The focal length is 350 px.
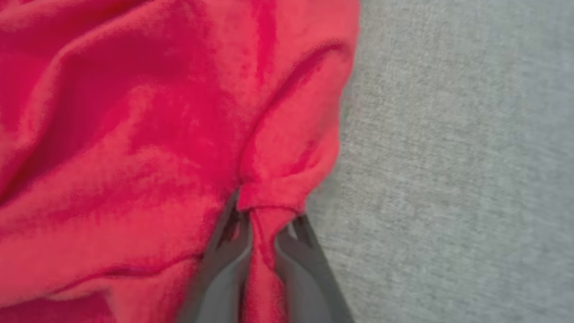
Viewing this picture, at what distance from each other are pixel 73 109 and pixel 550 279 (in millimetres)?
149

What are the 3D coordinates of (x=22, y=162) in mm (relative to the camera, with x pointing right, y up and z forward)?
(-81, 0, 99)

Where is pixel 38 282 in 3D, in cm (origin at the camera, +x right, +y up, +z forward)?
(-6.5, -3.2, 8.4)

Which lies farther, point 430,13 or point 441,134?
point 430,13

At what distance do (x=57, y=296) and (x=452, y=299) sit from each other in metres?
0.105

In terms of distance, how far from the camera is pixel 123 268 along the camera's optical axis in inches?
3.45

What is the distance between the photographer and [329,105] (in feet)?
0.338

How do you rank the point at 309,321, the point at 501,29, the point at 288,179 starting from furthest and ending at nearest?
the point at 501,29, the point at 288,179, the point at 309,321

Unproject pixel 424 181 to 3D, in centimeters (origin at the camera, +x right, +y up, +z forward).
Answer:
(4.2, -0.6, 11.2)

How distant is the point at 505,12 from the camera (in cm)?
14.5

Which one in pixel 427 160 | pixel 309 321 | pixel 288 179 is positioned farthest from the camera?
pixel 427 160

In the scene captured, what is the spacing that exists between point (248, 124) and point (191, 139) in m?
0.019

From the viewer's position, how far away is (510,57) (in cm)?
13.5

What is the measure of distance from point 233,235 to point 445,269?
0.198 feet

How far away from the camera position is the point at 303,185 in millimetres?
92

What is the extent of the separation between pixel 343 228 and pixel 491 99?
7.0 cm

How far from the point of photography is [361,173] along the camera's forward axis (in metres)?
0.112

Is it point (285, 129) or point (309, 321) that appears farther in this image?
point (285, 129)

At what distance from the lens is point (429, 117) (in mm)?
121

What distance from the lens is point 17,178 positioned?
0.100 meters

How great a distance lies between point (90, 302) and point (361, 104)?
0.102 m

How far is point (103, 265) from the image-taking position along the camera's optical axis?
0.087 m

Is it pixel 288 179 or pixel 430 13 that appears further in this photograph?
pixel 430 13
